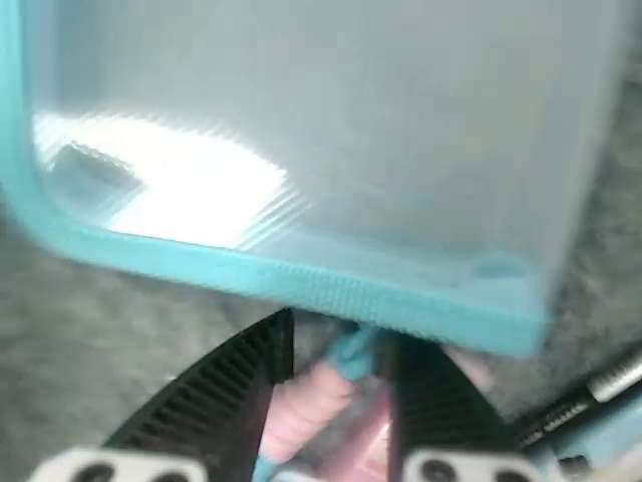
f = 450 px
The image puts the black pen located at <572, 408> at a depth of 13.2 cm.
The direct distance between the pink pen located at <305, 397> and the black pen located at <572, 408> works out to 7.7 cm.
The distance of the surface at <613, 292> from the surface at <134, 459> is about 12.1 cm.
